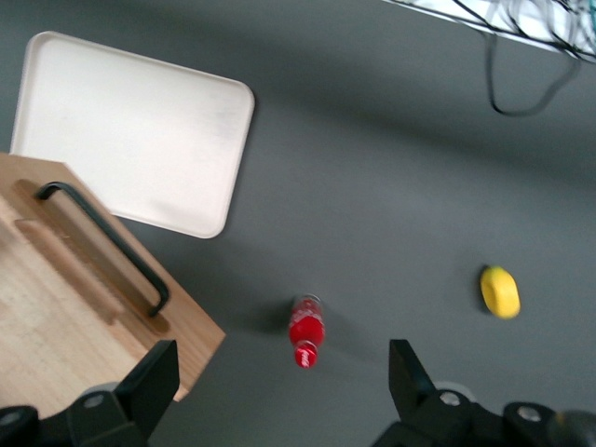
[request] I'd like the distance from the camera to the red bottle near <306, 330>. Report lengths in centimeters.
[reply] 50.3
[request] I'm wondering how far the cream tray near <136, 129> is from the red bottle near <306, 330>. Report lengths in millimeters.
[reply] 436
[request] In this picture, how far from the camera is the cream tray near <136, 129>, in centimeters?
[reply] 60.7
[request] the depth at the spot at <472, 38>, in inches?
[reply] 22.9
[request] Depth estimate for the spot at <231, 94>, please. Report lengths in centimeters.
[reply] 59.7
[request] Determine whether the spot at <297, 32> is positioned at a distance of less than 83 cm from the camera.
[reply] Yes.
